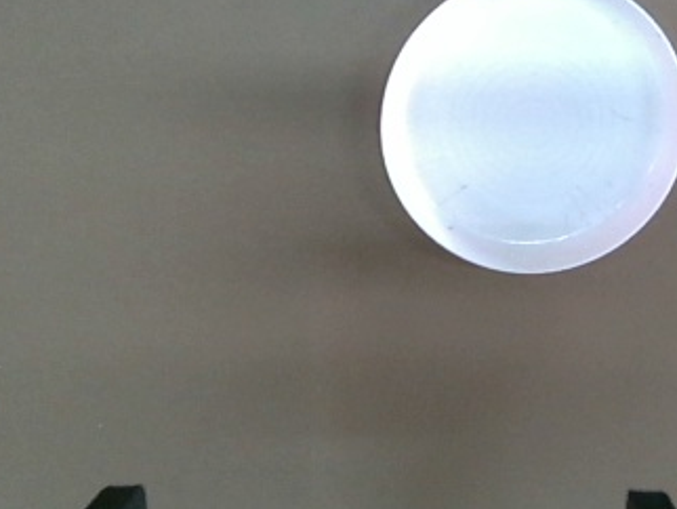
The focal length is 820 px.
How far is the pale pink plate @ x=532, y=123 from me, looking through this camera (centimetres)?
48.6 cm
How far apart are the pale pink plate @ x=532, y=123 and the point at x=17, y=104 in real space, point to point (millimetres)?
314 mm
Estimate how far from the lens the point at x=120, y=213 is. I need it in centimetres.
53.7 cm
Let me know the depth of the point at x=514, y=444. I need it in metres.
0.571 m
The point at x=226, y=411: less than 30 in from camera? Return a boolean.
True
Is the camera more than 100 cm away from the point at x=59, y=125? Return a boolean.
False
